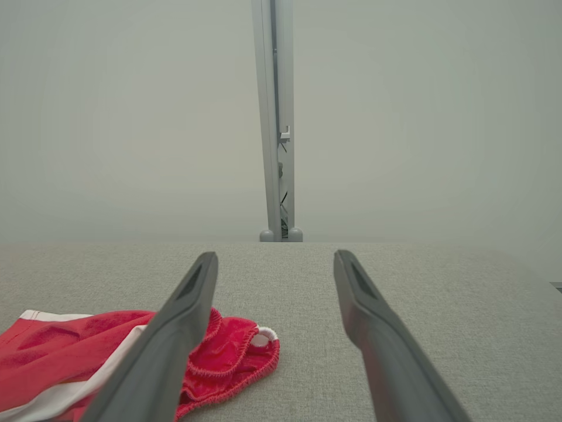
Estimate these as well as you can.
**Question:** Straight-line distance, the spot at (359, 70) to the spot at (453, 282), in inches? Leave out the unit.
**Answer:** 18

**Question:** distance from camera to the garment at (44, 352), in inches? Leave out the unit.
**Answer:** 8

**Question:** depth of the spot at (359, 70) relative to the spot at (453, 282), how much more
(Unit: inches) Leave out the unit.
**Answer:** 10

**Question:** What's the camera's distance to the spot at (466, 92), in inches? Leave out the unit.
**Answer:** 24

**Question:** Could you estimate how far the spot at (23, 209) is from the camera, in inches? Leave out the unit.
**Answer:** 30

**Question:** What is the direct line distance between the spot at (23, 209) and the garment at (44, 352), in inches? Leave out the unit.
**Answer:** 31

